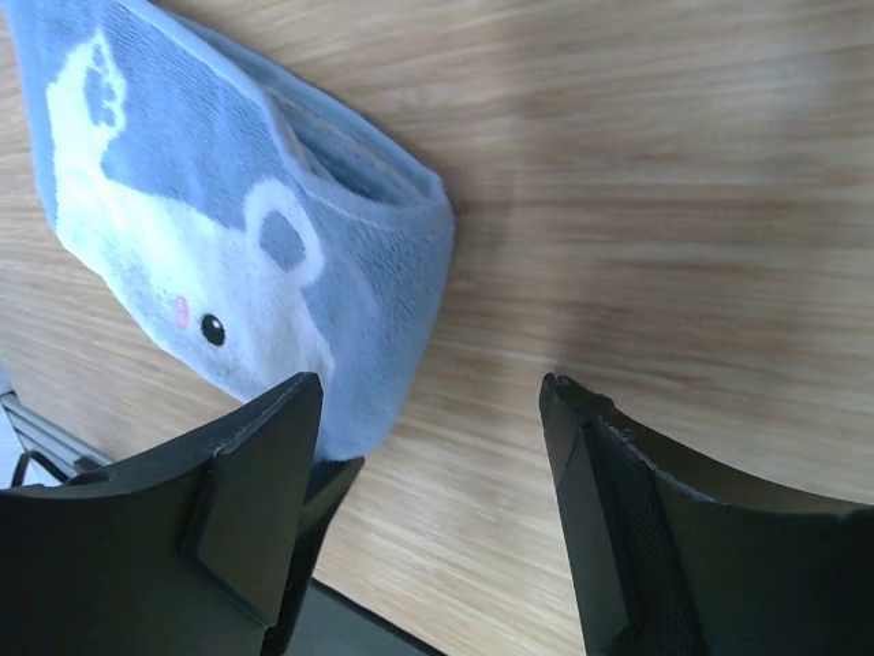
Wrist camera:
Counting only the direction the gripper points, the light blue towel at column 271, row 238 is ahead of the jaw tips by 53 mm.
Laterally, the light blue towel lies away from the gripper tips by 53 mm to the left.
